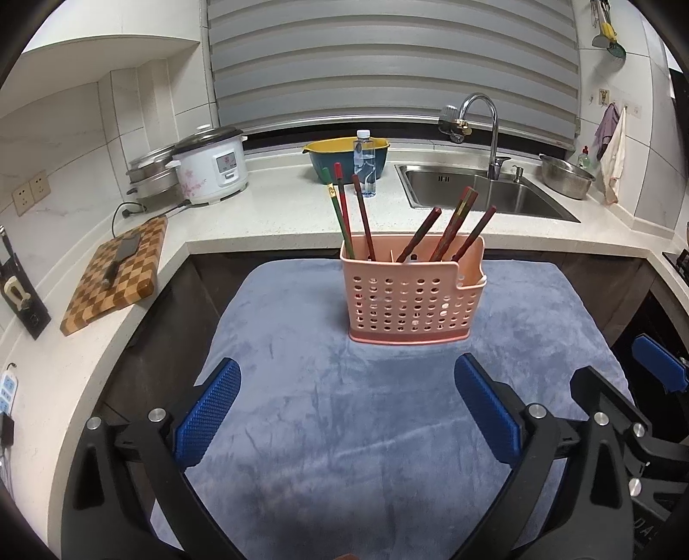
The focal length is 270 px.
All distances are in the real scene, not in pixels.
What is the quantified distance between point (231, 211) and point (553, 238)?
0.86 m

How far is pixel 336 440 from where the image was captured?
10.35 inches

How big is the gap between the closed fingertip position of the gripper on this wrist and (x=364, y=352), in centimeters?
24.5

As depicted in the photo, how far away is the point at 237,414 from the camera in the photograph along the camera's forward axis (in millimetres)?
292

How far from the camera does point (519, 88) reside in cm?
71.2

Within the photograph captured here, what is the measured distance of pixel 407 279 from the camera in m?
0.30

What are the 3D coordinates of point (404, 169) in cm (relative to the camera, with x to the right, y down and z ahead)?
(21.6, -40.2, 89.4)

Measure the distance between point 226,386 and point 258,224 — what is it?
556 millimetres

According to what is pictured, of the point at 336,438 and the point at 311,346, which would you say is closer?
the point at 336,438

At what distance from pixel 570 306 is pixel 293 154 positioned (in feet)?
3.43

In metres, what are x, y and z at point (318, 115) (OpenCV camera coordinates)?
(-0.105, -0.652, 0.908)

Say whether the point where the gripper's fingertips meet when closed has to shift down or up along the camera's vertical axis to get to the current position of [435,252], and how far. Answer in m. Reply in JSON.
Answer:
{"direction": "up", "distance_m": 0.070}

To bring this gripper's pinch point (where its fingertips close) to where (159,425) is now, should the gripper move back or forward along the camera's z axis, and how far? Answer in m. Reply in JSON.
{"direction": "back", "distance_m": 0.073}

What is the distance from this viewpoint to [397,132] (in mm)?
966

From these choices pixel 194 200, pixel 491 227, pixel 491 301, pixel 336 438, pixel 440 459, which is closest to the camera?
pixel 440 459

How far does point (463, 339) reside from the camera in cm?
36.1

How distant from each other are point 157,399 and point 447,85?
1.36m

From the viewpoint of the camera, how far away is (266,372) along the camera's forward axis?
346 mm

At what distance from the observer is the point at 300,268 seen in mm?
537

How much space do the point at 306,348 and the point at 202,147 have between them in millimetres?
654

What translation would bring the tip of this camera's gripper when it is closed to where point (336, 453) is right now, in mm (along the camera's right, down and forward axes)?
(-9, 159, 120)

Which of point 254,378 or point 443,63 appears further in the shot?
point 443,63

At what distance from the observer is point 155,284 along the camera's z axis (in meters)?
0.46

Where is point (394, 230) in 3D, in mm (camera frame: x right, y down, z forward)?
(101, -101, 530)

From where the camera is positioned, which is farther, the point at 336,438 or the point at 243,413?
the point at 243,413

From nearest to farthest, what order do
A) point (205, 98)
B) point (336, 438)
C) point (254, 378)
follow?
point (336, 438), point (254, 378), point (205, 98)

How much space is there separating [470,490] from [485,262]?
44.2 centimetres
